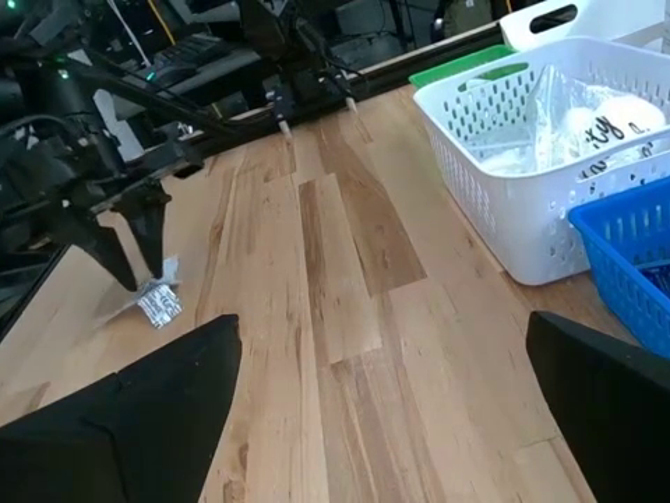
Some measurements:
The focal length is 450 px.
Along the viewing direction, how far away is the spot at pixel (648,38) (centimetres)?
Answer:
34.3cm.
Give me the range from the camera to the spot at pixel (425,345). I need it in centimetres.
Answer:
27.1cm.
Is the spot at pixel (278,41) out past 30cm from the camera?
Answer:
Yes.
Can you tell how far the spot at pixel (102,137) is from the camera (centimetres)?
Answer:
39.0cm.
